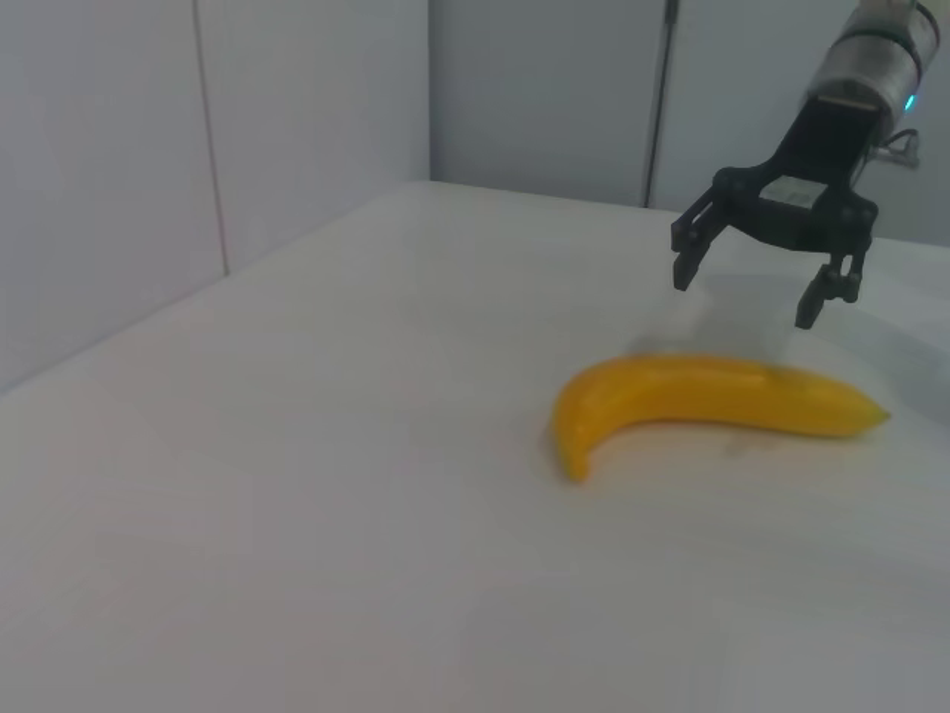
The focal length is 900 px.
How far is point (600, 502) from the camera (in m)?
0.43
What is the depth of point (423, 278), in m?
0.70
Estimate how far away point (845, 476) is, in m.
0.45
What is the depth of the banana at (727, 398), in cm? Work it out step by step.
True size ≈ 15.7 cm
Opposite edges: (552, 428), (835, 380)
Size in pixels = √((835 - 552)² + (428 - 380)²) = 287 px
Distance = focal length × true size / size in pixels = 900 × 15.7 / 287 = 49.2 cm
